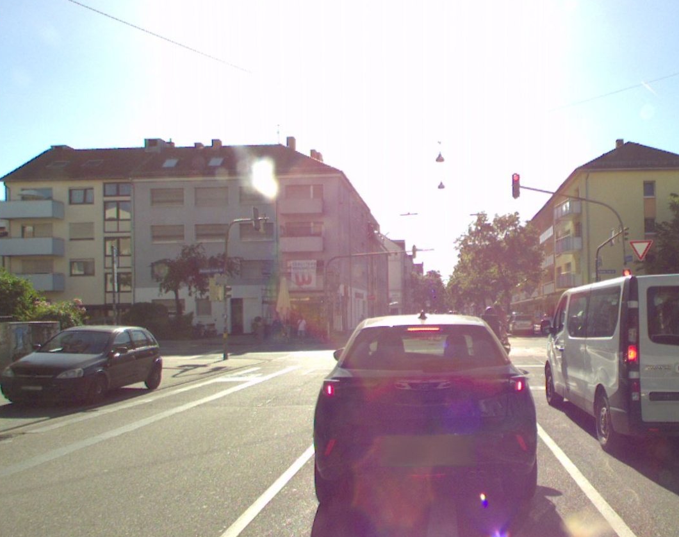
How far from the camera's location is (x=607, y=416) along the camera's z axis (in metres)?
6.34

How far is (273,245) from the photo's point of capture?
48.9 meters

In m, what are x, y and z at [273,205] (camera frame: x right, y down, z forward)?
(-4.56, -4.64, 49.11)

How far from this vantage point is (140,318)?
43.0 metres

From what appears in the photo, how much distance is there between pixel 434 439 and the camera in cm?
438

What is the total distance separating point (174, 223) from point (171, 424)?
42.3 metres

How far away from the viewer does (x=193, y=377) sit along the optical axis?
677 inches

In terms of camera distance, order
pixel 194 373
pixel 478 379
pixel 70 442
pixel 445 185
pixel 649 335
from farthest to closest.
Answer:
pixel 445 185 > pixel 194 373 > pixel 70 442 > pixel 649 335 > pixel 478 379

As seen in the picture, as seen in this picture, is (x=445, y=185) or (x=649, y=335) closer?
(x=649, y=335)

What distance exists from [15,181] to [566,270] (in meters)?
44.6

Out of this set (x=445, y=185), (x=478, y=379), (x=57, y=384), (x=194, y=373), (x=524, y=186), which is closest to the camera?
(x=478, y=379)

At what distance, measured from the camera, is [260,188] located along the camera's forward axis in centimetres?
4967

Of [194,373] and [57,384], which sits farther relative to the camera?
[194,373]

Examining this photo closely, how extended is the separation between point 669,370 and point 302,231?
43.6 metres

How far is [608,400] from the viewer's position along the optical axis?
6.45m

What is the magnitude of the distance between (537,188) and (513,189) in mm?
1060

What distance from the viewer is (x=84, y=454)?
25.0 ft

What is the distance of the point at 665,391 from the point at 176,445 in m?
5.70

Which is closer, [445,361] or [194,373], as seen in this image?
[445,361]

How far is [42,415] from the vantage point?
11192 millimetres

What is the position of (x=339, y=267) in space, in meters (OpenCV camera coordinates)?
(0.39, 0.00, 47.78)

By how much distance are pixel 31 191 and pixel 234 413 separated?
46.4 meters

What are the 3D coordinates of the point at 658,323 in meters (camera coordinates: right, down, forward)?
(3.27, 0.55, 5.89)
